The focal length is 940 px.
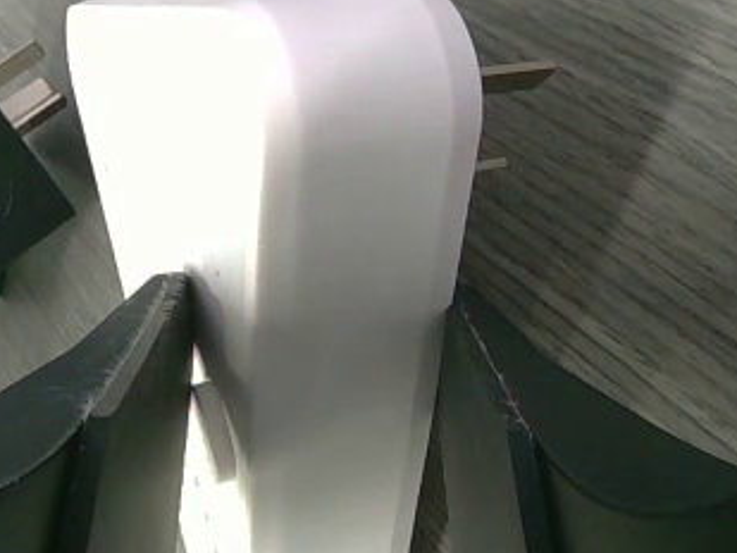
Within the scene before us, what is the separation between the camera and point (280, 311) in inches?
4.65

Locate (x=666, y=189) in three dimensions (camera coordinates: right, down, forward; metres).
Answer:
(0.045, -0.013, 0.143)

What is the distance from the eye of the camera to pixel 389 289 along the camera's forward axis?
122 mm

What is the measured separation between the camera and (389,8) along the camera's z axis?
11.1cm

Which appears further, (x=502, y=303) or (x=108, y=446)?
(x=502, y=303)

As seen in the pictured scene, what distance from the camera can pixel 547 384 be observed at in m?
0.10

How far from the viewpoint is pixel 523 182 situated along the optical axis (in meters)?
0.16

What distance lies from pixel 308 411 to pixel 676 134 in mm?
69

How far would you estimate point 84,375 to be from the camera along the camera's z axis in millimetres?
100

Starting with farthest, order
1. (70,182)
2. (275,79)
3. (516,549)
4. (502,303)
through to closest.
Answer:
(70,182) > (502,303) > (275,79) > (516,549)

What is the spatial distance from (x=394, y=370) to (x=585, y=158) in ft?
0.17

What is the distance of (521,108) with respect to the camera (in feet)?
0.53

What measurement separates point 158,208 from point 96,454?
0.08 m

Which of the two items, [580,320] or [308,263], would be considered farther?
[580,320]

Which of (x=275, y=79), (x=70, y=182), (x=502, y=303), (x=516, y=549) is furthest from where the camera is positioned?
(x=70, y=182)

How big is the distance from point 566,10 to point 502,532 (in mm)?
100

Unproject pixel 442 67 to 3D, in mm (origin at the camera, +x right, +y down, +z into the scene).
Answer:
(9, -25, 109)

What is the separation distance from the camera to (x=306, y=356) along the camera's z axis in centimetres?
12.4

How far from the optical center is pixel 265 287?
116 millimetres

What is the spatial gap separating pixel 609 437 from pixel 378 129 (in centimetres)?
4.3

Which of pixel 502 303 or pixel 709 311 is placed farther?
pixel 502 303

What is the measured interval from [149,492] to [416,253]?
44 mm

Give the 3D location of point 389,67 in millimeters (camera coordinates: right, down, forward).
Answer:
(2, -24, 107)
